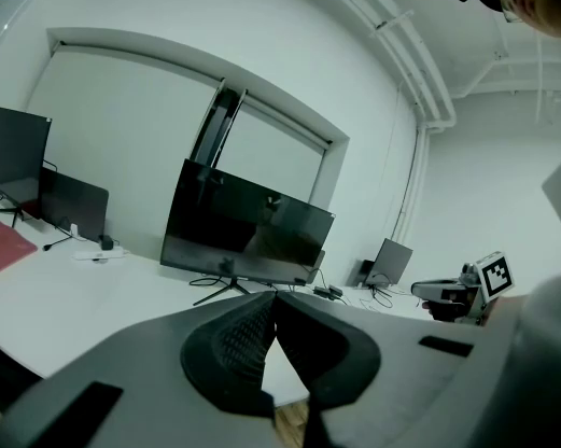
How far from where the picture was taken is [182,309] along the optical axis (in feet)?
1.488

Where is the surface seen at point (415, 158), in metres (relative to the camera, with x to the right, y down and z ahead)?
(1.609, -0.751, 1.541)

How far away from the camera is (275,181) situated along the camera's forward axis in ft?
3.423

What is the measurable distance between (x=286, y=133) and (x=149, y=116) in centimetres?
83.1

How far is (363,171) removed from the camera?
1138 mm

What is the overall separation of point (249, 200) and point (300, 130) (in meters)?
0.791

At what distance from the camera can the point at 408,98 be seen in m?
1.302

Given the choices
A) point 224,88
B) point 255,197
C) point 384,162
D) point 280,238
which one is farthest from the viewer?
point 384,162

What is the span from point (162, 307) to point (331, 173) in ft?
3.814

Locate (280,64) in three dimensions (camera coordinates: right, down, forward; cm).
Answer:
(0.8, -89.5, 67.8)

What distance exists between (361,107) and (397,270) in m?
1.440

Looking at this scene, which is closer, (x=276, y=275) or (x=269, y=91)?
(x=276, y=275)

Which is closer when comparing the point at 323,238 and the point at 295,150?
the point at 323,238

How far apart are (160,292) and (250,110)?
41.29 inches

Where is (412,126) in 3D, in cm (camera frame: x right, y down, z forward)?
(160.6, -114.4, 145.8)

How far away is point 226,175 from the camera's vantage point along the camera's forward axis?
479 millimetres

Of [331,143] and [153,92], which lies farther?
[331,143]

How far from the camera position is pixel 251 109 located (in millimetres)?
862

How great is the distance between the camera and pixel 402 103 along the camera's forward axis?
1277 mm

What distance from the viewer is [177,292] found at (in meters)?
0.518

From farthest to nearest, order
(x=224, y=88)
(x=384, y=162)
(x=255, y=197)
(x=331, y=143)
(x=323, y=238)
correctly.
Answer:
(x=384, y=162)
(x=331, y=143)
(x=224, y=88)
(x=323, y=238)
(x=255, y=197)

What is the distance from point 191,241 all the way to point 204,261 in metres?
0.085

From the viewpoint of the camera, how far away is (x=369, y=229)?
1349 millimetres
